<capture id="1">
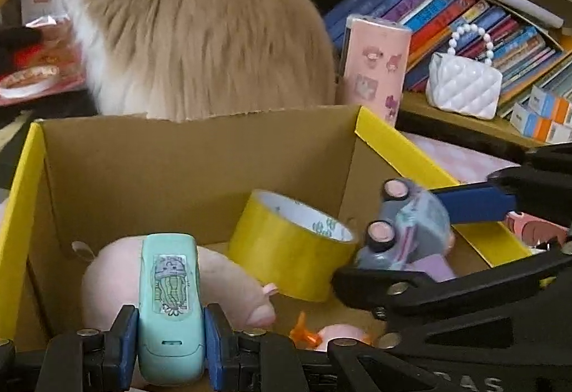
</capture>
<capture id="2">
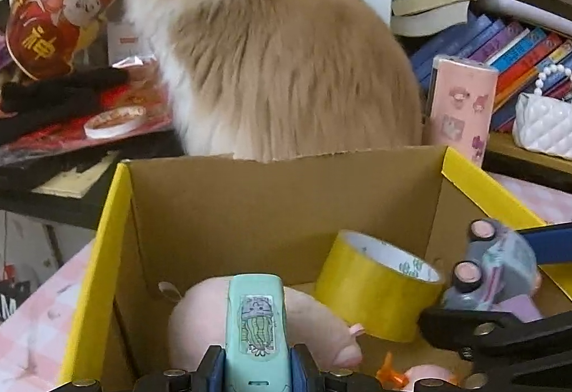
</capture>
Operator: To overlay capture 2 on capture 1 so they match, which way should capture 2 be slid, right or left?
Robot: Left.
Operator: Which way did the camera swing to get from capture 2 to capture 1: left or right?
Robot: Right.
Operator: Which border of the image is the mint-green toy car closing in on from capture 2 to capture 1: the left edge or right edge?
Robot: Left edge.
